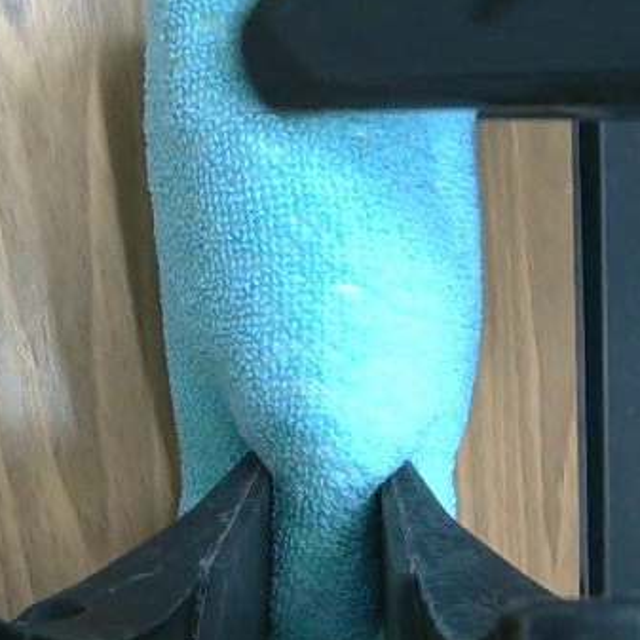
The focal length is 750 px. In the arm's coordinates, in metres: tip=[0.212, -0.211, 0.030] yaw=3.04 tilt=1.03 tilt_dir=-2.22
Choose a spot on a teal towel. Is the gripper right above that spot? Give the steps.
Teal towel: at (320, 257)
Going straight down, the gripper lands at: (257, 452)
Error right in the image ≈ -0.024 m, after correcting for the viewing angle (in raw pixels, the point is right of the landing spot)
Error up in the image ≈ 0.038 m
Image right, in the arm's axes = (cos(yaw), sin(yaw)) = (cos(3.04), sin(3.04)) = (-0.995, 0.101)
Image up, in the arm's axes = (-sin(yaw), cos(yaw)) = (-0.101, -0.995)
Move = error right * image right + error up * image up = -0.024 * (-0.995, 0.101) + 0.038 * (-0.101, -0.995) = (0.020, -0.040) m
Goal = tip + move = (0.212, -0.211) + (0.020, -0.040) = (0.232, -0.251) m
Length of the move = sqrt(0.020^2 + (-0.040)^2) = 0.045 m
Lined up (within 0.02 m)? 0.045 >= 0.02, so no
